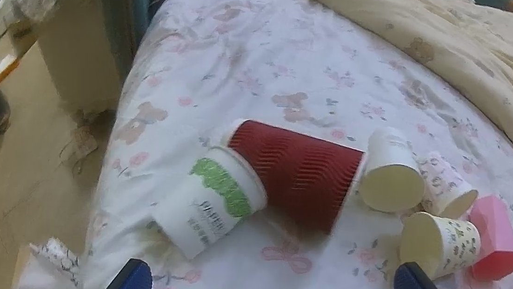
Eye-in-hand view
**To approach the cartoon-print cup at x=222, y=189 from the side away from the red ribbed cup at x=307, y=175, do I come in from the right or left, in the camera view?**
Left

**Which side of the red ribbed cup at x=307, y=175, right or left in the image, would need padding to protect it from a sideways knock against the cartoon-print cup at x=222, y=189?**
Left

